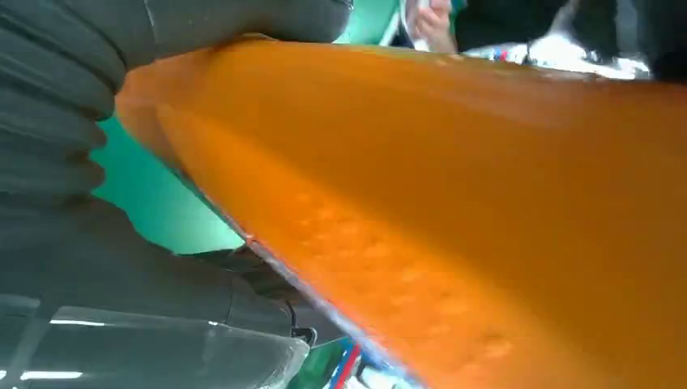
Query: What's the camera depth reading for the point at (381, 21)?
A: 3.435 m
B: 1.840 m
C: 0.528 m
D: 0.986 m
Result: C
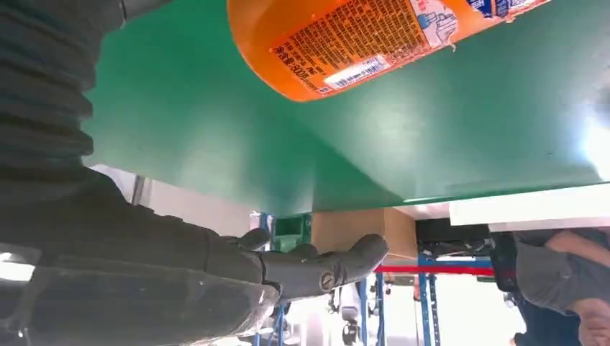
Query: What's the camera depth reading for the point at (267, 92)?
A: 0.291 m
B: 0.568 m
Result: A
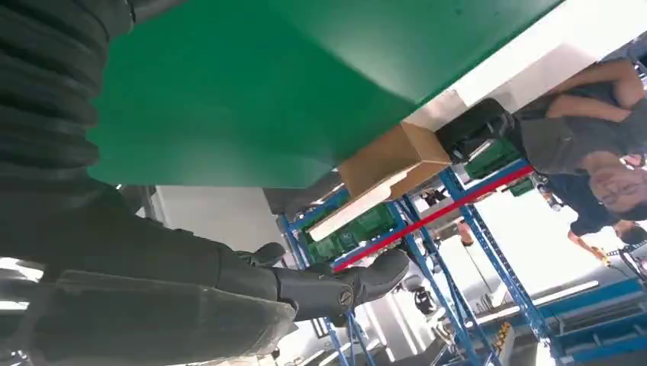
Query: What's the camera depth reading for the point at (617, 70)?
A: 2.836 m
B: 13.054 m
C: 6.085 m
D: 1.322 m
Result: D
